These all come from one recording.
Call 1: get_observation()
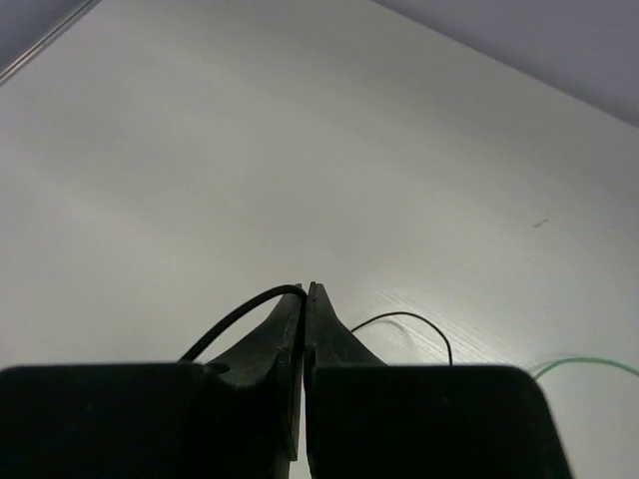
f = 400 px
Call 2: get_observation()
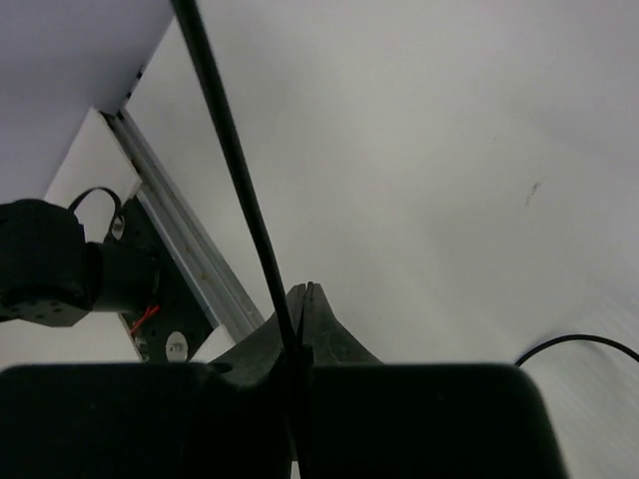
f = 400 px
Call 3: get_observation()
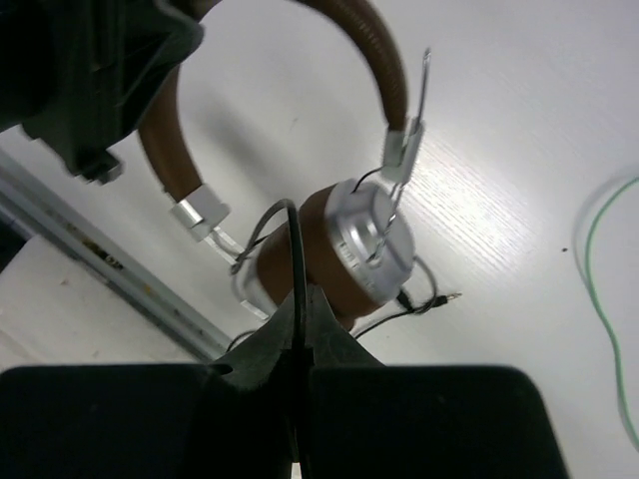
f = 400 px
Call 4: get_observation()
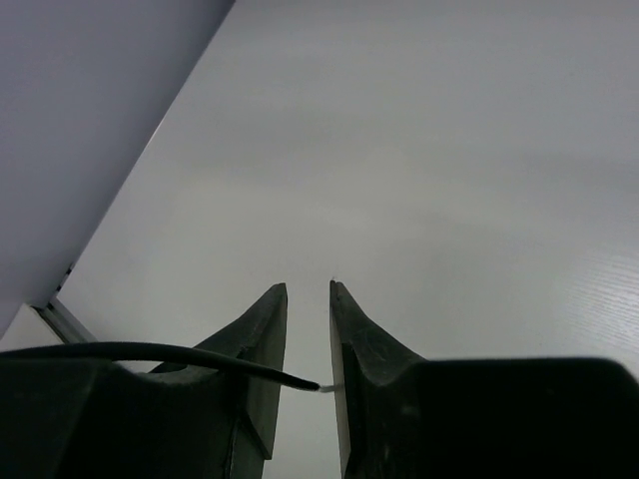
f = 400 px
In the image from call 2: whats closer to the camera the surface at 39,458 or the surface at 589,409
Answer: the surface at 39,458
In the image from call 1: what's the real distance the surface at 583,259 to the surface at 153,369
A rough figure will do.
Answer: 48 centimeters
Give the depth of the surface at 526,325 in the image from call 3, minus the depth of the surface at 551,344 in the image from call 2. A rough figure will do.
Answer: 18 centimeters
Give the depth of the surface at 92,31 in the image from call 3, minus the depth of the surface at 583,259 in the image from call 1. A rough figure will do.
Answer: -32 centimeters
